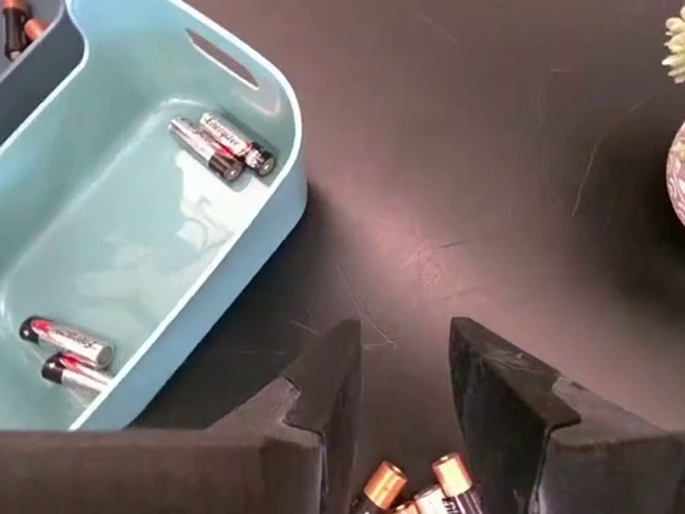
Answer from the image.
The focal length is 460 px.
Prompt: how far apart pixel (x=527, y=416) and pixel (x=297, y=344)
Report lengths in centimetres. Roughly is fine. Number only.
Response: 19

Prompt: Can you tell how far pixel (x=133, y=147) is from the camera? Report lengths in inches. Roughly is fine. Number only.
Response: 11

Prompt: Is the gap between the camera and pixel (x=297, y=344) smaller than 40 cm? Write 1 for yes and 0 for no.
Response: 1

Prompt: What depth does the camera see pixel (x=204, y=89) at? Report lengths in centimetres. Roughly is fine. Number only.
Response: 26

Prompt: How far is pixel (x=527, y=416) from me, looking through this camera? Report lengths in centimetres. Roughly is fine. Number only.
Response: 6

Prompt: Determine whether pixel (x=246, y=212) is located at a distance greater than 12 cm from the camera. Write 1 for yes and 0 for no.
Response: 1

